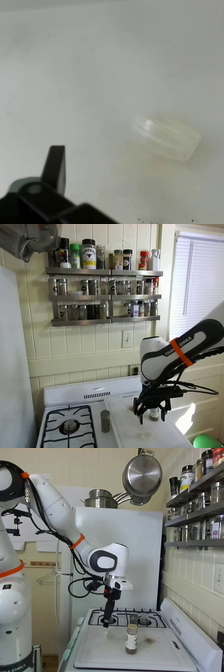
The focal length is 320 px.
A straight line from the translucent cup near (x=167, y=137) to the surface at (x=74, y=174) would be 77 millimeters long.
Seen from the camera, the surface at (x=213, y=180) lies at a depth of 255 millimeters.
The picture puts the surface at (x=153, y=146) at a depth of 248 millimeters.
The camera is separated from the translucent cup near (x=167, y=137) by 247 millimeters.
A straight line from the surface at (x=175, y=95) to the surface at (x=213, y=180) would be 74 millimeters long.
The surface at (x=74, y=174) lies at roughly 249 millimeters from the camera.
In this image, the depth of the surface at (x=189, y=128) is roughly 247 millimeters.
